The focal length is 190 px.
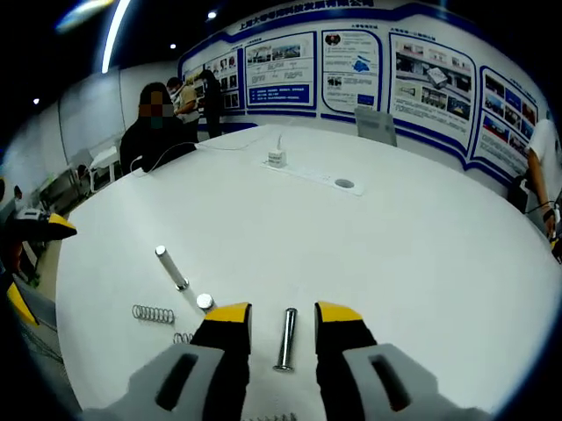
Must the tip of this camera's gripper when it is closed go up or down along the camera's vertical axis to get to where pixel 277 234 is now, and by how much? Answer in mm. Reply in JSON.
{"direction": "up", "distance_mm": 38}

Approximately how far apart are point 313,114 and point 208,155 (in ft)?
6.267

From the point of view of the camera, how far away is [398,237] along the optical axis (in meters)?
0.235

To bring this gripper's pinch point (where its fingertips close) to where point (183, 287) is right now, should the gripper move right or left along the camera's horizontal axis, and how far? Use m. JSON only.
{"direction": "left", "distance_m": 0.115}

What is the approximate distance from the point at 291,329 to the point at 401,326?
4.33 inches

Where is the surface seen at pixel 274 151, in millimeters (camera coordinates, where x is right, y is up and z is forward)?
(-24, 157, 420)

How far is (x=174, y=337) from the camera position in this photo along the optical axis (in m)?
0.123

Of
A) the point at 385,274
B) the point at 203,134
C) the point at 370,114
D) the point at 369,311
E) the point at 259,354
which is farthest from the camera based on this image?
the point at 203,134

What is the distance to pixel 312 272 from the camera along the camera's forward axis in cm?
19.6

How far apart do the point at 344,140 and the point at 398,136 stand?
53.50 inches

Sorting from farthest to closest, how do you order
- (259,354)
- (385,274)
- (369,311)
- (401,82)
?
(401,82), (385,274), (369,311), (259,354)

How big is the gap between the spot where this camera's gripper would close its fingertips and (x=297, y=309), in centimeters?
4.4

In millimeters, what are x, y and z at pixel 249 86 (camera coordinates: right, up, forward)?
(-524, 1987, 2260)

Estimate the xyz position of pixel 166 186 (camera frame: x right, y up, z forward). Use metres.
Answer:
(-0.293, 0.076, 0.387)

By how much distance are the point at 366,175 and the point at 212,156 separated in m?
0.464

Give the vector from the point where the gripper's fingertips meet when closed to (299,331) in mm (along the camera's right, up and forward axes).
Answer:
(9, -41, 15)

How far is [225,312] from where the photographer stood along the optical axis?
83 mm

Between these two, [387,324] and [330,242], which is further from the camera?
[330,242]

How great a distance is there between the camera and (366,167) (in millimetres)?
464

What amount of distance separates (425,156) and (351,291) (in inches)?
80.26

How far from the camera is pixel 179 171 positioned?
463 mm

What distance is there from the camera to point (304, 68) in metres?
1.690

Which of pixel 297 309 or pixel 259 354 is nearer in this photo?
pixel 259 354

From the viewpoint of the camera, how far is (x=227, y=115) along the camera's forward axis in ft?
9.437

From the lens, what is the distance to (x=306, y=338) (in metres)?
0.135

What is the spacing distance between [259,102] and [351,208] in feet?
8.879
